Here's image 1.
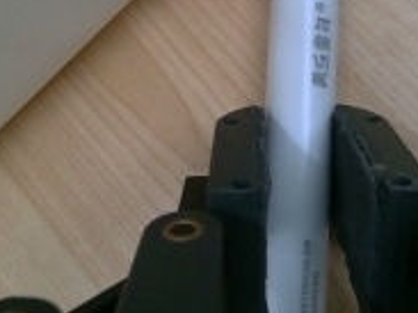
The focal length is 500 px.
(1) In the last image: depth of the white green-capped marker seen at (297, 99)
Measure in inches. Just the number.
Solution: 3.4
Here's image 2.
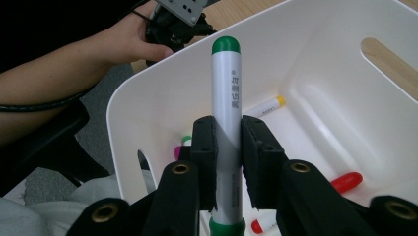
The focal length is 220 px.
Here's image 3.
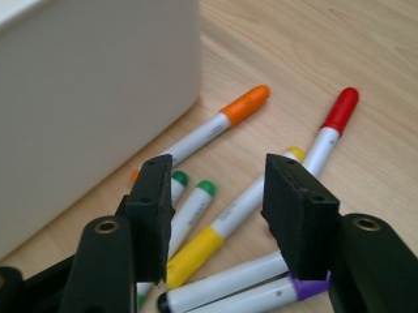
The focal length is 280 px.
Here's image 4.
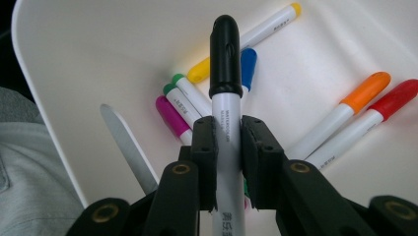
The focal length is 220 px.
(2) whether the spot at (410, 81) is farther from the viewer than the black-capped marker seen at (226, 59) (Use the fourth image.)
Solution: Yes
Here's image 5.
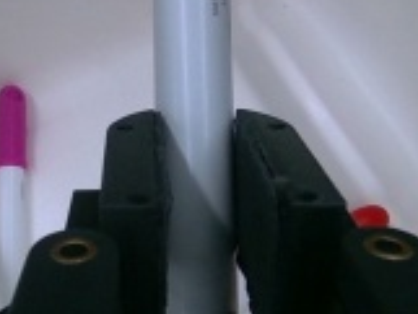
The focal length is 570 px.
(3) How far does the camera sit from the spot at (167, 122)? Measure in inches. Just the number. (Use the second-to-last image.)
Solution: 8.3
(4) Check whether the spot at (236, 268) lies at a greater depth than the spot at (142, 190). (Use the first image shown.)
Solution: No
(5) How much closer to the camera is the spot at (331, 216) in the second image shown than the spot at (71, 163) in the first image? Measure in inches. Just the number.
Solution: 2.9
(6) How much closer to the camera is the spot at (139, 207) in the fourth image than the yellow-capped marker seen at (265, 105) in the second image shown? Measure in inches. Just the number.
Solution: 9.0
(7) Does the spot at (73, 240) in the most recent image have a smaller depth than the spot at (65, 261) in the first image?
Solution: Yes
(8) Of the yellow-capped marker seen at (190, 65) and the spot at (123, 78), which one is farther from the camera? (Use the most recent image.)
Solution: spot at (123, 78)
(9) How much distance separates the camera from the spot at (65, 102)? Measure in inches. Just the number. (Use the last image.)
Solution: 11.7
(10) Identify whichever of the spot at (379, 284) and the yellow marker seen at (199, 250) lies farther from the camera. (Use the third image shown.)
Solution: yellow marker seen at (199, 250)
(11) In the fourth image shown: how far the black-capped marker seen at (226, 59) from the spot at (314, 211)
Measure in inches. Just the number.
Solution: 3.2
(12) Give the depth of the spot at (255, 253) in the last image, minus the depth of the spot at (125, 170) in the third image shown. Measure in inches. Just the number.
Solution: -5.5
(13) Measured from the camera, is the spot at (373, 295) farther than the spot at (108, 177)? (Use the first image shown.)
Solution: No
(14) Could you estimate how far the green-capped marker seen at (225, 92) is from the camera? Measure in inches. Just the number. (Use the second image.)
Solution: 3.8
